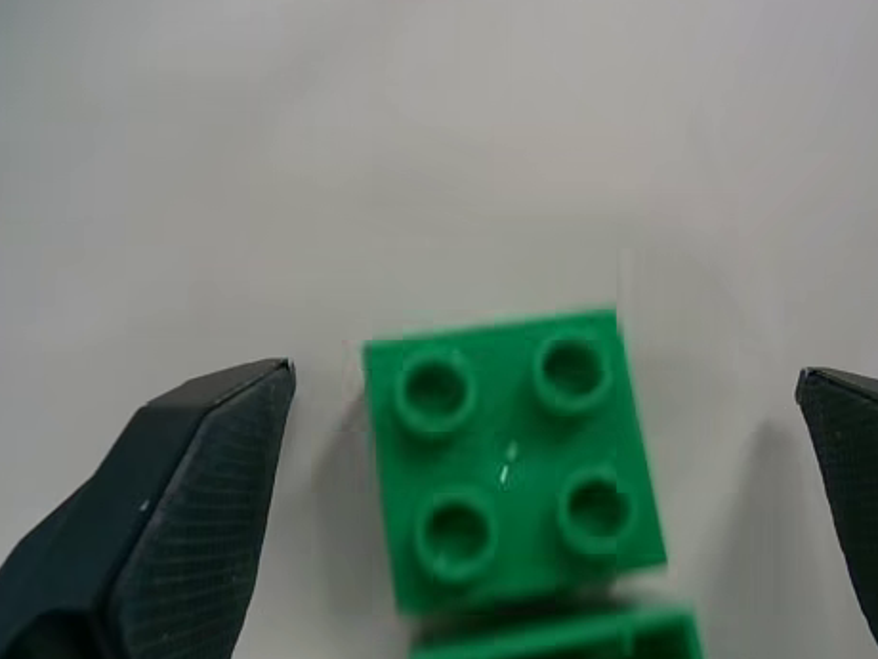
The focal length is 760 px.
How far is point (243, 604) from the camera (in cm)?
8.1
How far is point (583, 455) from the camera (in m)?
0.090
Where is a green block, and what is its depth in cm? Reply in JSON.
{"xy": [518, 493], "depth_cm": 8.8}
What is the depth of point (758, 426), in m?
0.112
